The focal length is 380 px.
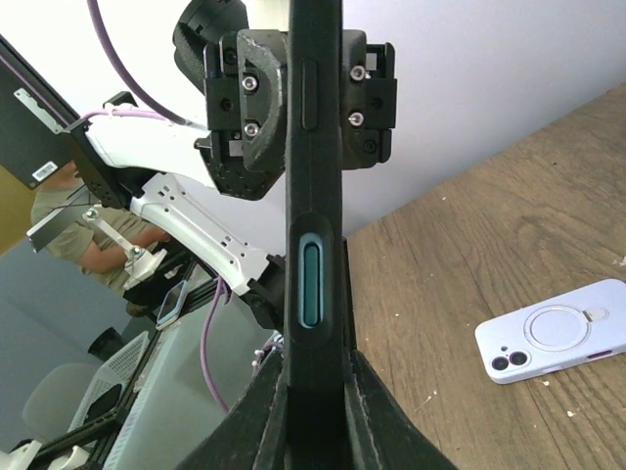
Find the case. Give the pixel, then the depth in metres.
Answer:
(313, 176), 0.080 metres

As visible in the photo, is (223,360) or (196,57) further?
(223,360)

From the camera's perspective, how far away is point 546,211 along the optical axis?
0.517 metres

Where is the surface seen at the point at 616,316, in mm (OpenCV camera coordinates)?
(283, 76, 350)

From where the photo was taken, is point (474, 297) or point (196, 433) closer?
point (474, 297)

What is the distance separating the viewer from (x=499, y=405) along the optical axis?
0.365 meters

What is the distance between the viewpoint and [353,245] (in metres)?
0.758

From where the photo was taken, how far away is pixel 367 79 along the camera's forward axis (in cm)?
20.8

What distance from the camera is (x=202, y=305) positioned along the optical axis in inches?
38.87

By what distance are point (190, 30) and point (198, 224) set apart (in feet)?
0.978

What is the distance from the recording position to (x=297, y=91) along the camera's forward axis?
0.083 metres

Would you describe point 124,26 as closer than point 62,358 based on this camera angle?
Yes

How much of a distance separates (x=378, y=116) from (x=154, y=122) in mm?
270

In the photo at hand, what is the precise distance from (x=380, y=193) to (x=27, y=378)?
294.3 centimetres

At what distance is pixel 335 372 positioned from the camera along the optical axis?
7.4cm

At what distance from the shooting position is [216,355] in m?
0.754

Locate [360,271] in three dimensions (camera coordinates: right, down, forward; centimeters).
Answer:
(8.7, 6.5, 67.6)

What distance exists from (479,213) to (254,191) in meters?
0.408

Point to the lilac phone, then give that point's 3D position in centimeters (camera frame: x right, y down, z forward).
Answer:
[558, 330], at (24.4, 9.4, 37.3)
